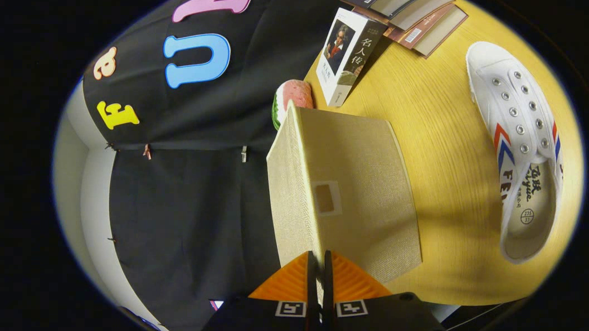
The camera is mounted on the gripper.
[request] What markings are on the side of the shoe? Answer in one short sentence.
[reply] The shoe has red and blue chevron-like stripes on its side.
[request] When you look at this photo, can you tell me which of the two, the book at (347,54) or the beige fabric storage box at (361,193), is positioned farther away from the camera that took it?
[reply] The book.
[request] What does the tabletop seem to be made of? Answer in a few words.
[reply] Wood or wood-look laminate
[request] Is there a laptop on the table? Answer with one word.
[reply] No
